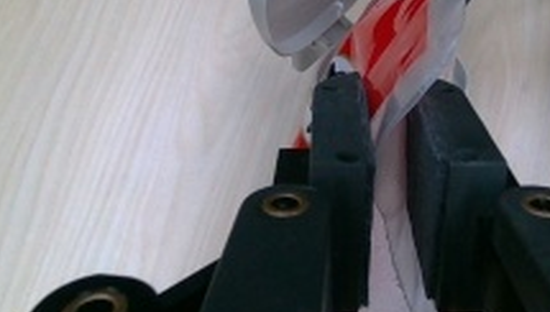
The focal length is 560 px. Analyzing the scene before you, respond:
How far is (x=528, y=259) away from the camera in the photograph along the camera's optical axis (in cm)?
6.5

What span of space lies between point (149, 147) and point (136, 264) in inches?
3.19

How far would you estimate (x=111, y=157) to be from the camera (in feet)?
1.337

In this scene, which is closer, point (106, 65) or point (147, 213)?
point (147, 213)

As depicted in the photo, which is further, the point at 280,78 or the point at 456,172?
the point at 280,78

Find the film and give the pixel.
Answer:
(385,152)

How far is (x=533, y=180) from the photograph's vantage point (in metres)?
0.361

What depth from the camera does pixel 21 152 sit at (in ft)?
1.371

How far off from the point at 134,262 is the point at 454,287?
12.77 inches

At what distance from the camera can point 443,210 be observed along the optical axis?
8.3 cm

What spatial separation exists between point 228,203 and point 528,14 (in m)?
0.262

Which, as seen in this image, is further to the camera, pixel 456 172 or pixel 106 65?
pixel 106 65

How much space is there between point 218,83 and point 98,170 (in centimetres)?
10.3

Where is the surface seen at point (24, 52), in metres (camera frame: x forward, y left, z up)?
(0.441, 0.188, 0.079)

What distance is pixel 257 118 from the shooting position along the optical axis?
0.401m

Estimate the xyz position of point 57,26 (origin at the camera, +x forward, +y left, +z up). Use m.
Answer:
(0.444, 0.165, 0.100)

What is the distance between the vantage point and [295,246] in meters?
0.070

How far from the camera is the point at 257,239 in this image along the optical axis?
7.2 cm
